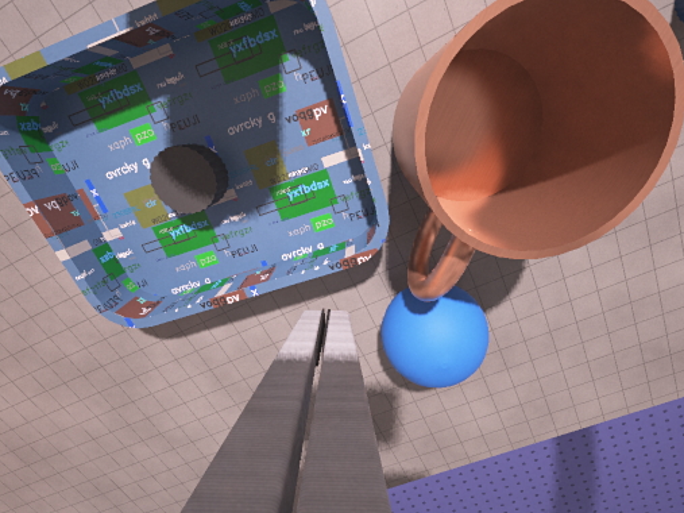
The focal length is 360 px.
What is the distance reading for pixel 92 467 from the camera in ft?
0.926

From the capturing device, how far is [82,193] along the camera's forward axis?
0.203m

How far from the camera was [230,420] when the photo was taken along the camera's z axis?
25.9 centimetres

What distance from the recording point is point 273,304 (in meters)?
0.224

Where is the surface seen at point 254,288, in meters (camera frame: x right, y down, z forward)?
(-0.044, 0.017, 0.187)

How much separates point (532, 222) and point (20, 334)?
1.009 feet

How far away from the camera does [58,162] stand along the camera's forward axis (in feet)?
0.649

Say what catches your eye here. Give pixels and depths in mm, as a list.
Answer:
- ball (435, 338): 165 mm
- mug (538, 124): 177 mm
- tray (215, 93): 182 mm
- cap (189, 177): 180 mm

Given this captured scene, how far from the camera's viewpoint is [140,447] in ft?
0.893

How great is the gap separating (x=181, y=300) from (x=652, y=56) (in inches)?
8.71

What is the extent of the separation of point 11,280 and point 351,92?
0.767ft

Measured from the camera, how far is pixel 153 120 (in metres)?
0.188

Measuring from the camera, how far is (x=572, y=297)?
0.694 feet

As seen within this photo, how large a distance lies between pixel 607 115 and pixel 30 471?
433mm

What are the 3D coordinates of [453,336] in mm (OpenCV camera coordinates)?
(53, 38, 165)
